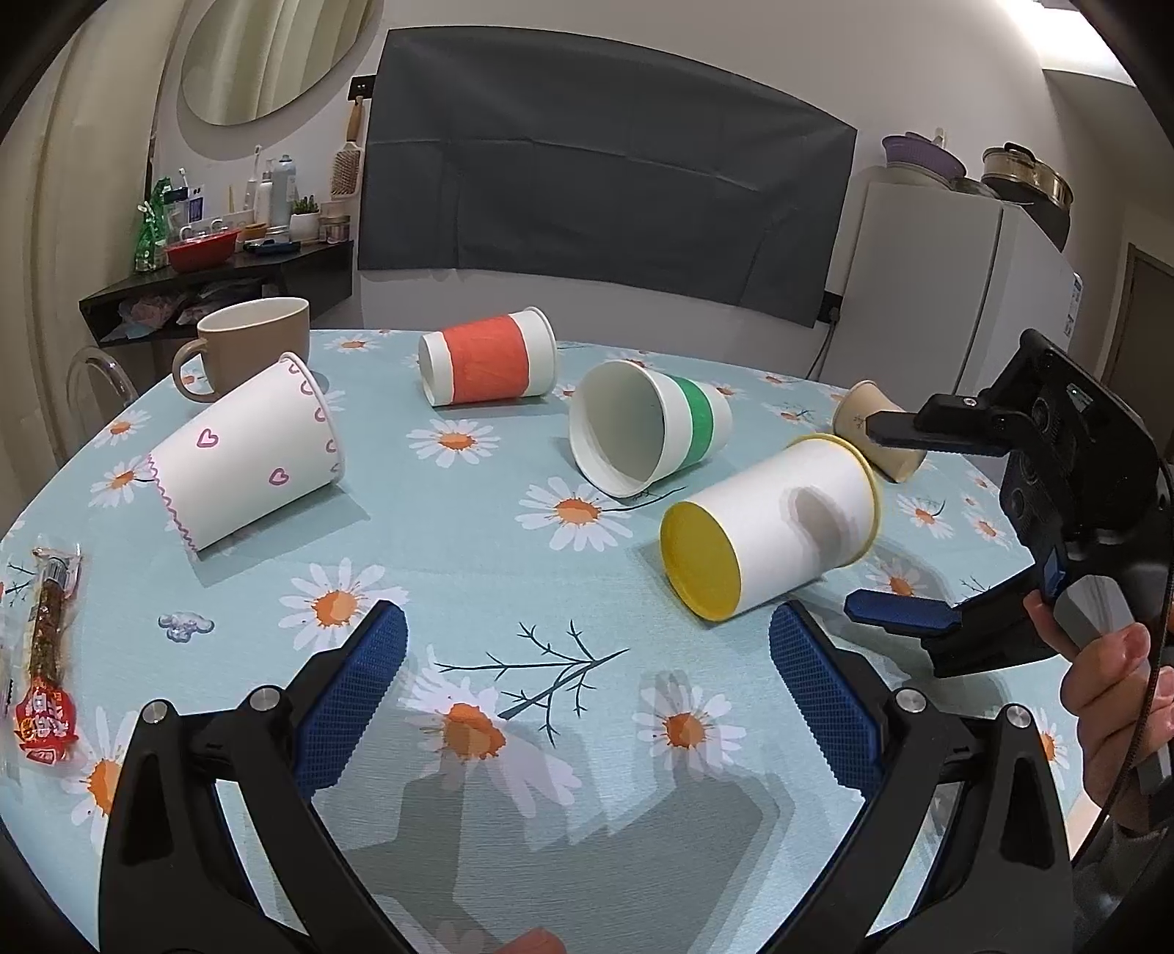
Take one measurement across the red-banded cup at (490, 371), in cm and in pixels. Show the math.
Actual size: about 6.2 cm
Edges: (478, 319), (498, 401)
Apparent size = sqrt((498 - 478)^2 + (401 - 319)^2) = 84 px
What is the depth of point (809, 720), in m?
0.083
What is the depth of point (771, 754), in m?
0.134
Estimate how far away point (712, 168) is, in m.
0.814
